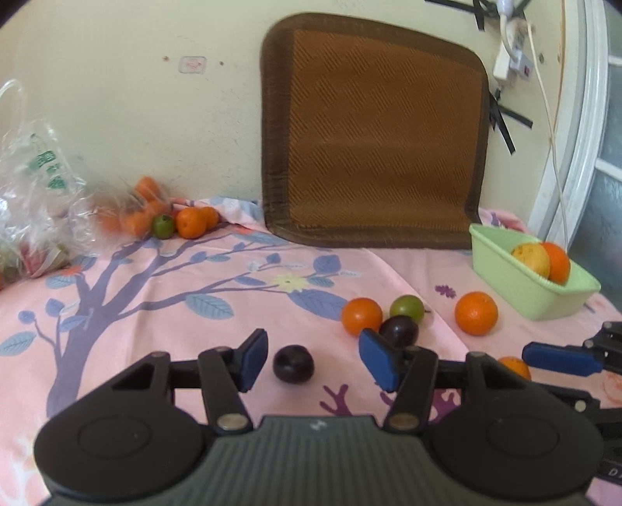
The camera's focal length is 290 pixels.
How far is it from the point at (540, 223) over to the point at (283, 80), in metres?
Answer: Roughly 0.650 metres in a straight line.
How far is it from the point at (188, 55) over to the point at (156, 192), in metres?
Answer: Roughly 0.190 metres in a straight line.
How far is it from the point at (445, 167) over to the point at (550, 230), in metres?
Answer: Roughly 0.388 metres in a straight line.
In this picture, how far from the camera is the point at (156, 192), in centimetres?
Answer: Depth: 32.9 centimetres.
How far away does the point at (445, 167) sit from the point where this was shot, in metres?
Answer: Close to 0.425 metres.
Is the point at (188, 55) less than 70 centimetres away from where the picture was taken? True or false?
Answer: true
